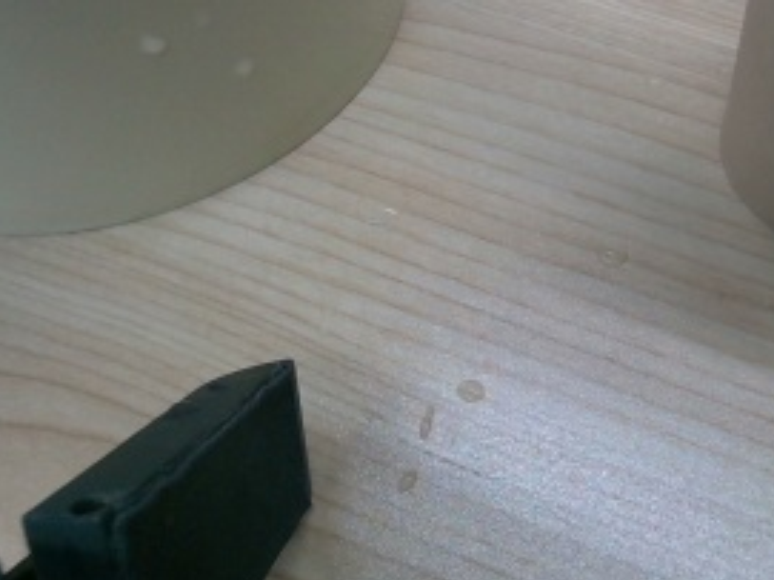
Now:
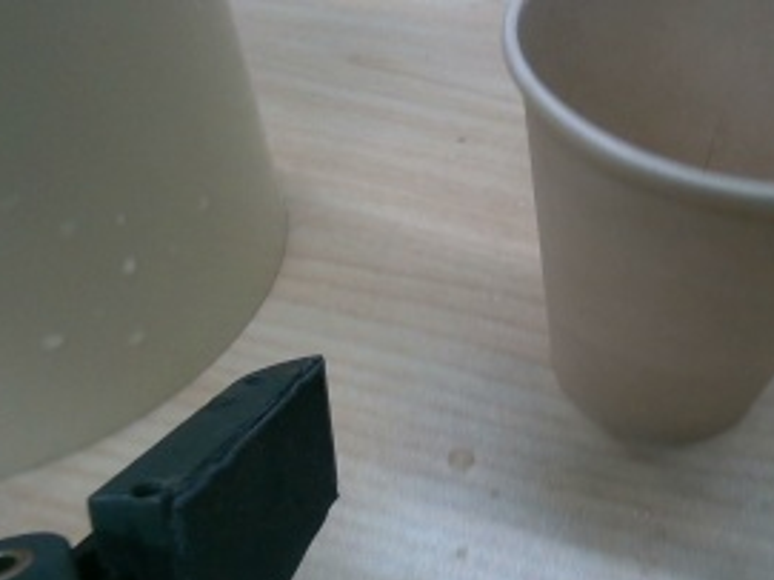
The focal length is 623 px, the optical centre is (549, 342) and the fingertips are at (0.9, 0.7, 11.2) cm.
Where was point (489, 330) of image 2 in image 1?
[646, 116]
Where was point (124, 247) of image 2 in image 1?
out of view
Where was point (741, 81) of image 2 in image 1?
out of view
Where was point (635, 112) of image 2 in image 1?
out of view
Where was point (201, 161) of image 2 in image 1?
out of view
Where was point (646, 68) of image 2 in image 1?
out of view
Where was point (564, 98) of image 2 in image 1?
out of view
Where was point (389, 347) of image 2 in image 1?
[526, 125]
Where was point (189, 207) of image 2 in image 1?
out of view
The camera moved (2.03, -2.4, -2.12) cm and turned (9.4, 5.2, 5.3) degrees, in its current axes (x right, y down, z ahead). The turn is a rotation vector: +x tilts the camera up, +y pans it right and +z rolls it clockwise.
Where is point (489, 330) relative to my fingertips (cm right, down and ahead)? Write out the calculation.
Match in image 1: (646, 116)
Lens distortion: small
With the camera's turn undone = (646, 116) rotated by (-9.4, -5.2, -5.3) degrees = (570, 222)
Shift in y = 222 - 330 = -108 px
Pixels from centre = 222 - 342 = -120 px
Depth = (focal length * move down - pixels from centre * move ahead) / shift = (623 * (-2.4) - (-120) * (-2.12)) / (-108) = (-1495.2 - 254.4) / (-108) = -1749.6 / (-108) = 16.2 cm
Right of the camera = (x - centre x) * depth / focal length = (489 - 549) * 16.2 / 623 = -1.6 cm
Down from the camera = (y - centre y) * depth / focal length = (330 - 342) * 16.2 / 623 = -0.3 cm
Offset = (right, down, depth) - fingertips = (-1.6, -0.3, 16.2) - (0.9, 0.7, 11.2) = (-2.5, -1.0, 5.0) cm
Between the fingers? no
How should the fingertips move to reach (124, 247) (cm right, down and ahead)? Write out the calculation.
Match in image 1: out of view, so can't triangulate
Depth ≈ 11.9 cm
Right of the camera = (x - centre x) * depth / focal length = (124 - 549) * 11.9 / 623 = -8.1 cm
Down from the camera = (y - centre y) * depth / focal length = (247 - 342) * 11.9 / 623 = -1.8 cm
Offset = (right, down, depth) - fingertips = (-8.1, -1.8, 11.9) - (0.9, 0.7, 11.2) = (-9.0, -2.5, 0.7) cm
Between the fingers? no
